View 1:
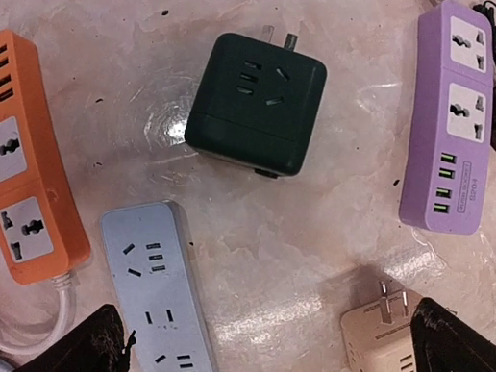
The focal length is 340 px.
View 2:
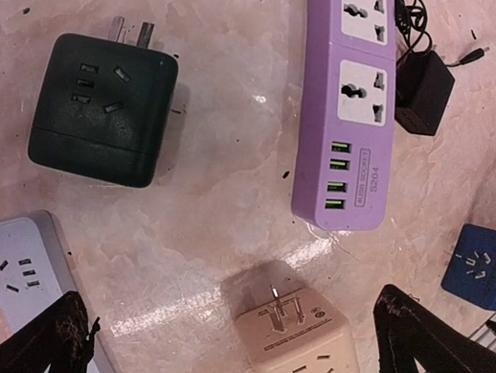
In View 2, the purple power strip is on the right.
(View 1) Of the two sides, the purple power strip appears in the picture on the right.
